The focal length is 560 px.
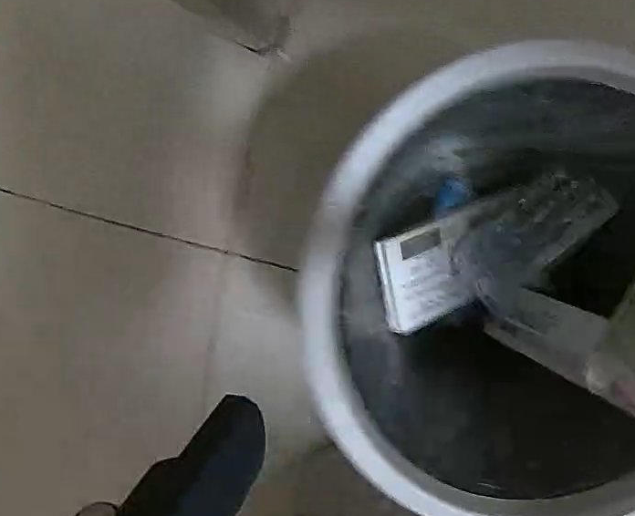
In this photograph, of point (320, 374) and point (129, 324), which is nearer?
point (320, 374)

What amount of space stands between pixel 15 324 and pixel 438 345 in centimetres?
44.2

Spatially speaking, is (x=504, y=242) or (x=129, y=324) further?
(x=129, y=324)

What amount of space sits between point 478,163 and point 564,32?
17.1cm

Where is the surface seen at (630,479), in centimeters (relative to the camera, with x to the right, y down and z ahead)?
(15.6, 12.0, 24.2)

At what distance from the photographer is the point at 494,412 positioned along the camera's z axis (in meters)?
0.35

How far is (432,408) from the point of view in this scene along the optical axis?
345 mm

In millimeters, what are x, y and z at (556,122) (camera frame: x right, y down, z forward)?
(145, -85, 315)

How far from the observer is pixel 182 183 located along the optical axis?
505mm

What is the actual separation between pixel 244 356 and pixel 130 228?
0.16 metres

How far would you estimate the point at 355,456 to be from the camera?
265 millimetres

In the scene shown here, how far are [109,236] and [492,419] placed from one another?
0.38 meters

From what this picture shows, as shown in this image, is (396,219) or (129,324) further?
(129,324)

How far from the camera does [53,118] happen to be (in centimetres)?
50.1

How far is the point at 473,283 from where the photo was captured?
0.41 metres

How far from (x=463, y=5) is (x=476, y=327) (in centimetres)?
29.0

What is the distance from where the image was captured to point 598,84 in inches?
9.33

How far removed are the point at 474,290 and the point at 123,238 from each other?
32.7 cm

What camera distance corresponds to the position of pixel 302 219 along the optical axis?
50.5cm

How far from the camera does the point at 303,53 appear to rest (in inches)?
18.84

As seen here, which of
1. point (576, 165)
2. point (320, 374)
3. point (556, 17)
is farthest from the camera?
point (556, 17)

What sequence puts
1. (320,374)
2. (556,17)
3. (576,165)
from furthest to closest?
(556,17) > (576,165) > (320,374)

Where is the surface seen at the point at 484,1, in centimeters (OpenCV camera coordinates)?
(14.3, -23.8, 46.0)
